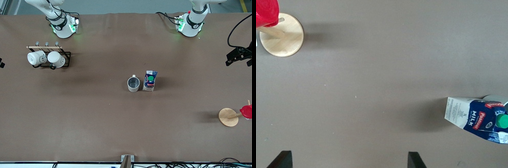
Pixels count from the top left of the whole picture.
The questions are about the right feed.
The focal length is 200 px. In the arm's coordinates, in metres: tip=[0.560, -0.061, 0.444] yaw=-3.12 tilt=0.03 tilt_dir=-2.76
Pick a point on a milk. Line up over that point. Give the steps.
Milk: at (482, 119)
Spot straight below the gripper: (355, 97)
Error right in the image ≈ 0.299 m
Error up in the image ≈ -0.041 m
Image right, in the arm's axes = (cos(yaw), sin(yaw)) = (cos(-3.12), sin(-3.12)) = (-1.000, -0.022)
Image up, in the arm's axes = (-sin(yaw), cos(yaw)) = (0.022, -1.000)
Move = error right × image right + error up × image up = 0.299 × (-1.000, -0.022) + (-0.041) × (0.022, -1.000) = (-0.300, 0.034) m
Goal = tip + move = (0.560, -0.061) + (-0.300, 0.034) = (0.260, -0.027) m
Length of the move = √((-0.300)² + 0.034²) = 0.302 m
Lined up to begin with (within 0.02 m)? 0.302 ≥ 0.02, so no
